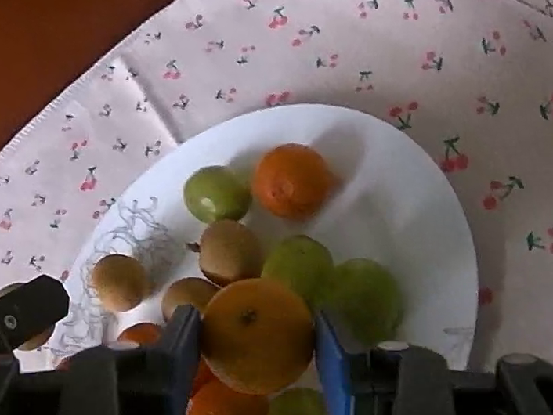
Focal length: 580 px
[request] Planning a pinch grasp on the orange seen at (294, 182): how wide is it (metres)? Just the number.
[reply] 0.032
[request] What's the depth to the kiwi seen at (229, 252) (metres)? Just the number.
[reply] 0.238
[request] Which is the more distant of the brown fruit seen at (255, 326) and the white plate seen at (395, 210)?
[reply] white plate
